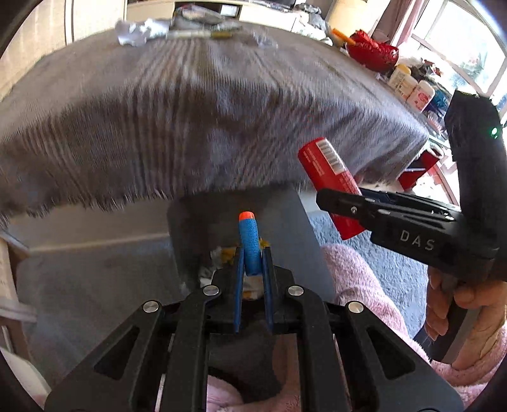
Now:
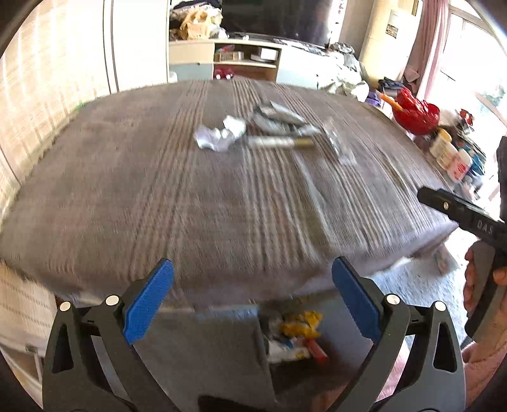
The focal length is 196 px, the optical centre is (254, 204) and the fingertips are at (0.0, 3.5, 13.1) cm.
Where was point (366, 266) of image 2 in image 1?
[279, 111]
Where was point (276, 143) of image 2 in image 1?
[192, 34]
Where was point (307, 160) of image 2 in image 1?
[221, 43]
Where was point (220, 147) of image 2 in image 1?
[139, 42]
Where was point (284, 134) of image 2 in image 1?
[203, 29]
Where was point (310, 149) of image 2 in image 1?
[228, 38]
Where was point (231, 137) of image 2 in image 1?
[149, 32]
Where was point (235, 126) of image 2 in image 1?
[156, 26]
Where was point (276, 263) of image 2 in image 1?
[149, 85]
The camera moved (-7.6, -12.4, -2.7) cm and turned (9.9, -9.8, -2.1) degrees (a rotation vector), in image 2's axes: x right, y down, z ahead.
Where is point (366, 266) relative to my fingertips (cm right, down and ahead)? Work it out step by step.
Same point in image 1: (279, 111)
Lens distortion: too large to triangulate
Depth ≈ 19.9 cm
Right of the camera ≈ 13.6 cm
Down from the camera ≈ 7.5 cm
From the fingertips = (right, down, depth) - fingertips = (13.6, 7.5, 19.9) - (0.0, 3.5, 13.1) = (13.6, 4.0, 6.8) cm
Between the fingers? no
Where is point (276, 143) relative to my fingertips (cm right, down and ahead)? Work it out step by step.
Same point in image 1: (192, 34)
Lens distortion: too large to triangulate
Depth ≈ 27.1 cm
Right of the camera ≈ 3.3 cm
Down from the camera ≈ -8.8 cm
From the fingertips = (right, down, depth) - fingertips = (3.3, -8.8, 27.1) - (0.0, 3.5, 13.1) = (3.3, -12.3, 14.0) cm
Between the fingers? no
